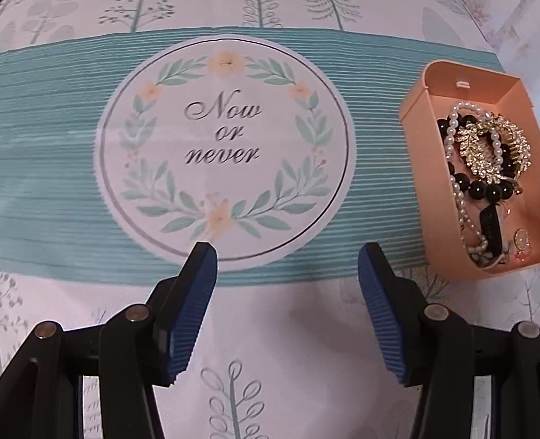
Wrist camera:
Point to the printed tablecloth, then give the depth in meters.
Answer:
(30, 144), 0.222 m
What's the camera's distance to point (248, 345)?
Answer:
0.201 m
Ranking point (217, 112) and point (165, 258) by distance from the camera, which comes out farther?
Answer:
Point (217, 112)
